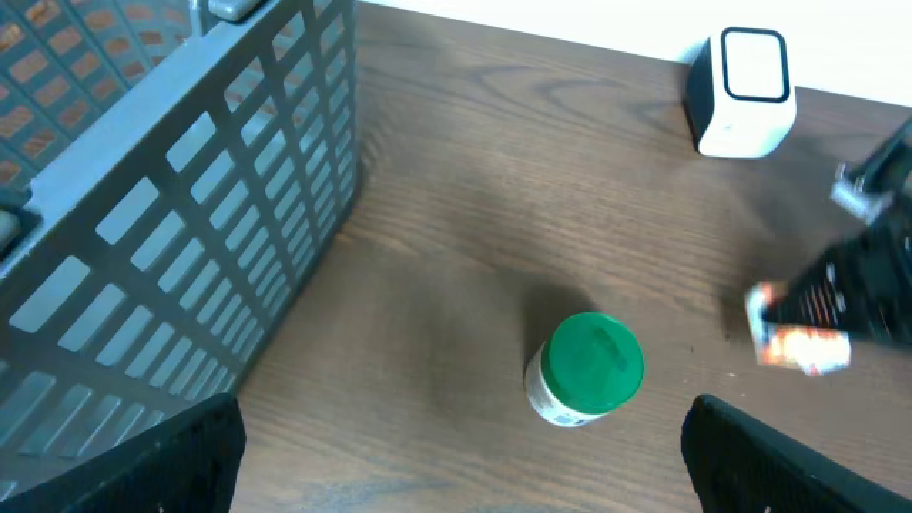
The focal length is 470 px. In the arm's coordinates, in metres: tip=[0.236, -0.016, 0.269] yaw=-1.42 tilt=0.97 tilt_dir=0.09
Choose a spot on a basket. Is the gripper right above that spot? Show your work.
Basket: at (178, 214)
Where the gripper would land: (422, 487)
Offset right in the image ~ -0.111 m
Offset up in the image ~ 0.090 m
Image right, in the arm's axes = (cos(yaw), sin(yaw)) = (cos(-1.42), sin(-1.42)) = (0.150, -0.989)
Image up, in the arm's axes = (-sin(yaw), cos(yaw)) = (0.989, 0.150)
Move = offset right * image right + offset up * image up = -0.111 * (0.150, -0.989) + 0.090 * (0.989, 0.150) = (0.072, 0.123) m
Goal = tip + move = (0.236, -0.016) + (0.072, 0.123) = (0.308, 0.107) m
Length of the move = sqrt(0.072**2 + 0.123**2) = 0.143 m
Lined up (within 0.02 m)? 0.143 >= 0.02, so no
